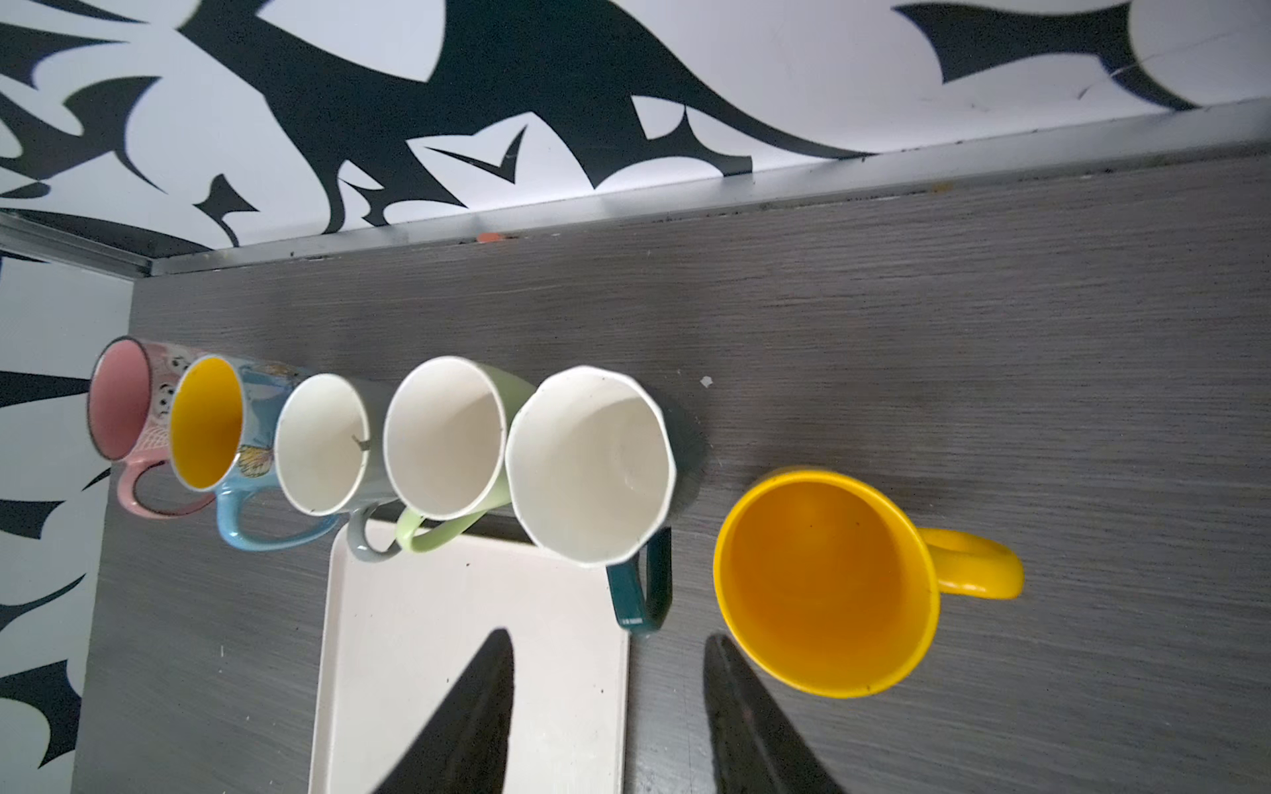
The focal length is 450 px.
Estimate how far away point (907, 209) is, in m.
0.27
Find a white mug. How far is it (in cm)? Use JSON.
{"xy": [457, 403], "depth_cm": 26.6}
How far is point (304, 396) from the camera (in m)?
0.28
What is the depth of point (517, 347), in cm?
35.5
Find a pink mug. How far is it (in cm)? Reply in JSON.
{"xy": [130, 390], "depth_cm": 35.6}
